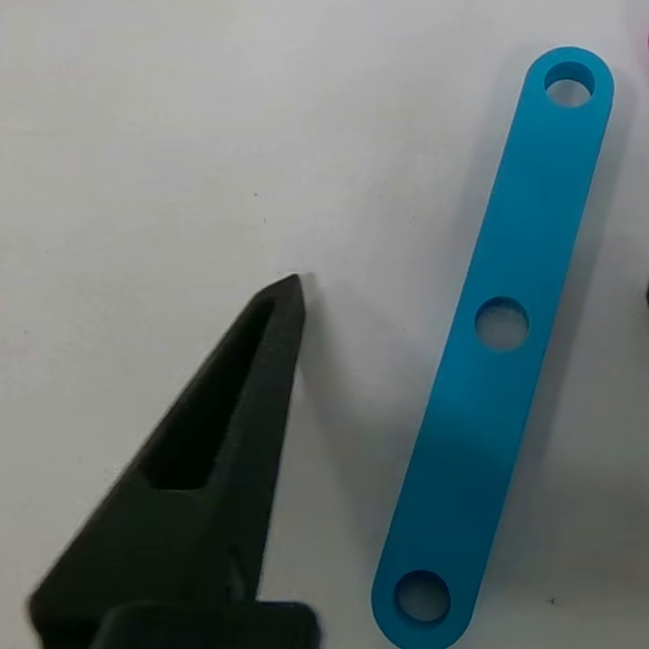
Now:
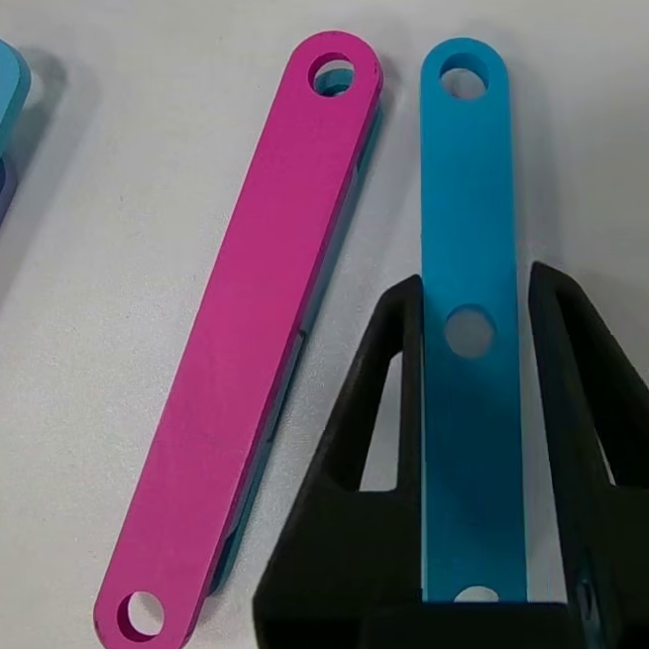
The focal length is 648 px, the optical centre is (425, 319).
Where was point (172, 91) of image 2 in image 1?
out of view
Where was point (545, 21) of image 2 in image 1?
out of view
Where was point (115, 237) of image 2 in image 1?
out of view
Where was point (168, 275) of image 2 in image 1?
out of view
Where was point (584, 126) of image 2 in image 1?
out of view
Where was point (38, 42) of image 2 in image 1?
out of view
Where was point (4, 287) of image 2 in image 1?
out of view
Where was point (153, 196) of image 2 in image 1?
out of view
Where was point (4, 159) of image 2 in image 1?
out of view
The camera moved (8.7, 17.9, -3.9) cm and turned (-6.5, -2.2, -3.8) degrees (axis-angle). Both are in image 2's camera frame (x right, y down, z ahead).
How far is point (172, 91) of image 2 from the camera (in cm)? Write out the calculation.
In image 1: out of view, so can't triangulate
Depth by eye ≈ 14.6 cm
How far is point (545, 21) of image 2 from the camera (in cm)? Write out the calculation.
In image 1: out of view, so can't triangulate
Depth by eye ≈ 13.8 cm
